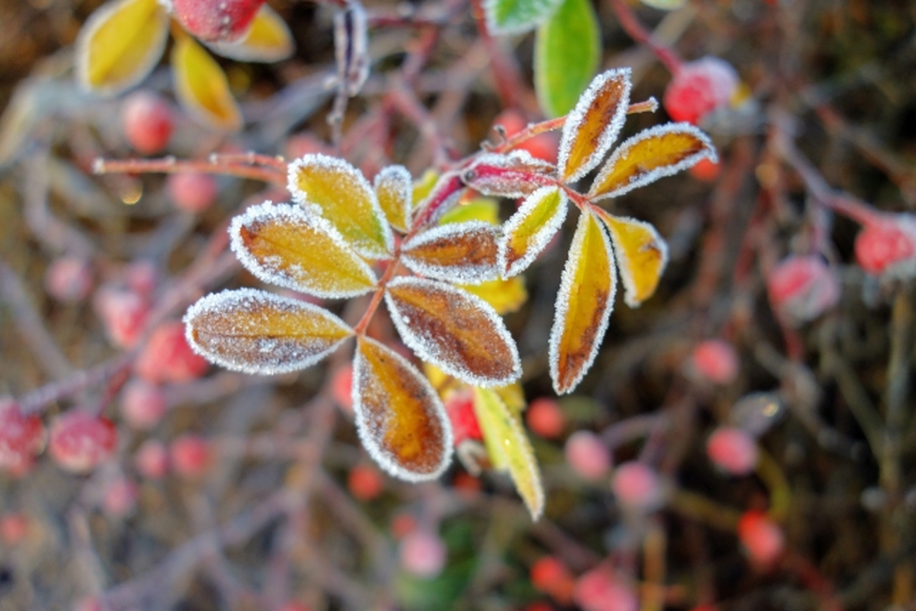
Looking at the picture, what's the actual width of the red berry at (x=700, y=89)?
In reality, the red berry at (x=700, y=89) is 0.9 centimetres wide.

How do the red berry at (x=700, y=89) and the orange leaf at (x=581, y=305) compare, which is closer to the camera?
Between the red berry at (x=700, y=89) and the orange leaf at (x=581, y=305), the one more in the foreground is the orange leaf.

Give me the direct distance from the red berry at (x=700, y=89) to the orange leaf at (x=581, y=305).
The vector from the red berry at (x=700, y=89) to the orange leaf at (x=581, y=305) has a length of 6.9 centimetres.

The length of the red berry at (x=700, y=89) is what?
At full length, the red berry at (x=700, y=89) measures close to 1.3 centimetres.

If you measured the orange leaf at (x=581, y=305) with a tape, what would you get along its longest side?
From one end to the other, the orange leaf at (x=581, y=305) is roughly 2.1 centimetres.

